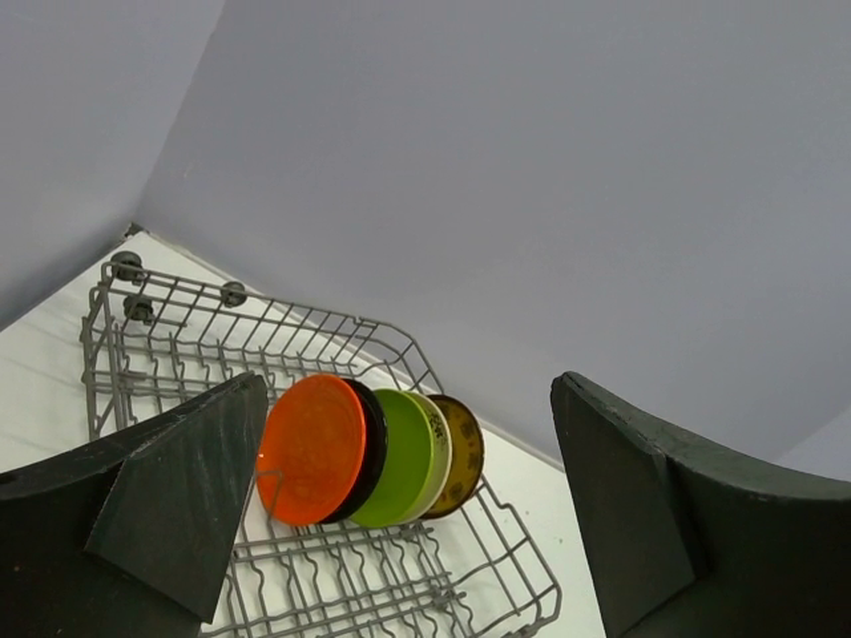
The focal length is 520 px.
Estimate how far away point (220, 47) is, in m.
0.641
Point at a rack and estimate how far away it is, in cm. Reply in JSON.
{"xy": [164, 338], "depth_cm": 60.3}
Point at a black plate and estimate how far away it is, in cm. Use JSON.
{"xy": [376, 425], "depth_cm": 50.2}
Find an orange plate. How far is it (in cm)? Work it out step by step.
Position in the image: (314, 439)
Endpoints: (292, 523), (332, 376)
Size in the image = √((332 - 292)² + (523 - 376)²) = 152 px
Real size ≈ 14.6 cm
Depth = focal length · real size / size in the image = 520 · 14.6 / 152 = 49.9 cm
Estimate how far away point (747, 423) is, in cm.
96.7
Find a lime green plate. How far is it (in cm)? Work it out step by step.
Position in the image: (408, 461)
Endpoints: (385, 525), (409, 398)
Size in the image = √((409 - 385)² + (525 - 398)²) = 129 px
Real size ≈ 13.3 cm
Depth = focal length · real size / size in the image = 520 · 13.3 / 129 = 53.6 cm
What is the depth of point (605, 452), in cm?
11.0
